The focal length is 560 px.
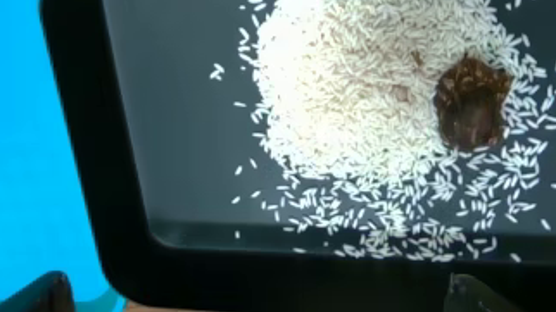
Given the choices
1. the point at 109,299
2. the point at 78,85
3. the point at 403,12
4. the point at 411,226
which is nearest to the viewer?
the point at 403,12

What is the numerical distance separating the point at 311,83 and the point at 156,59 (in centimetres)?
8.2

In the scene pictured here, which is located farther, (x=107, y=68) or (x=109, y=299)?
(x=109, y=299)

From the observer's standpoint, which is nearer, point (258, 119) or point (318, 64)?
point (318, 64)

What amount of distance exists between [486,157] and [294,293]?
0.124 meters

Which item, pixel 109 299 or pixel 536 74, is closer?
pixel 536 74

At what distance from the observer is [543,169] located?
27.4cm

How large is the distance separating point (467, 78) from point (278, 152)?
10.1cm

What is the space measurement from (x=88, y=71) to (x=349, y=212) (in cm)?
15.5

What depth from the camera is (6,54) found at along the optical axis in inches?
11.89

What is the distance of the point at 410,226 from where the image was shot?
302 millimetres

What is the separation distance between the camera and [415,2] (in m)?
0.247

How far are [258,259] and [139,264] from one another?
6.9cm

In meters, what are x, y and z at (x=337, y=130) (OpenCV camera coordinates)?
(0.029, -0.013, 0.282)

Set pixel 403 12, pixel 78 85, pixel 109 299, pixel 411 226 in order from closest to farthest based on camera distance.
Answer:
pixel 403 12, pixel 78 85, pixel 411 226, pixel 109 299

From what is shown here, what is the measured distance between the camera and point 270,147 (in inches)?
11.65

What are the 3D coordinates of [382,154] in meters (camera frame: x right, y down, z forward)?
(0.052, -0.001, 0.284)

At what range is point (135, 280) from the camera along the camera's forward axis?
32.2cm

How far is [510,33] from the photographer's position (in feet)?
0.811

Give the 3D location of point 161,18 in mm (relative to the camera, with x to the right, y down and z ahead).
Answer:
(-59, -70, 275)

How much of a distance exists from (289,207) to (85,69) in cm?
13.0

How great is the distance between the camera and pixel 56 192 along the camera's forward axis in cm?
33.8

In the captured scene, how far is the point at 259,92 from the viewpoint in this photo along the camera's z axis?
0.929 feet
